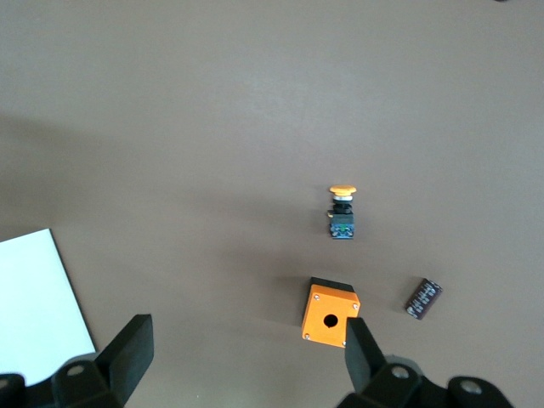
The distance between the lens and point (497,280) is 21 inches.
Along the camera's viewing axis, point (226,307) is 22 inches out.
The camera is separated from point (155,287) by 22 inches.
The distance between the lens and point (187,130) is 20 inches.
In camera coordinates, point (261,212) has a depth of 21 inches.
